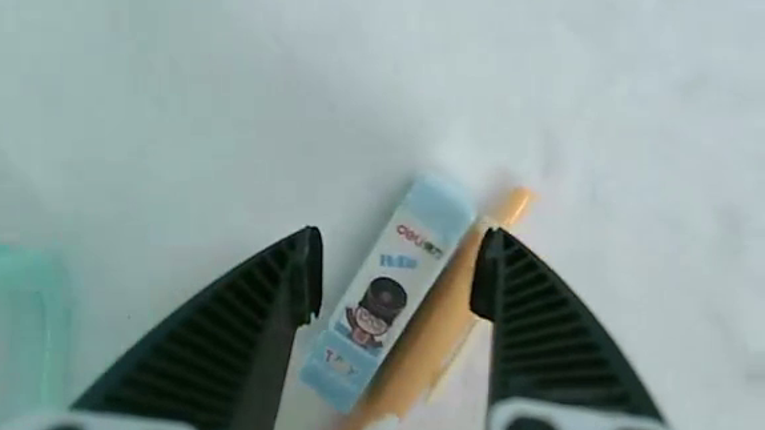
Along its longest axis, how long is the eraser at pixel [435, 213], in centimetres?

6.8

Tell me the distance from the camera to the eraser at pixel [435, 213]. In centimetres, please.

15.2

How much is the width of the eraser at pixel [435, 213], in centimetres?

1.7

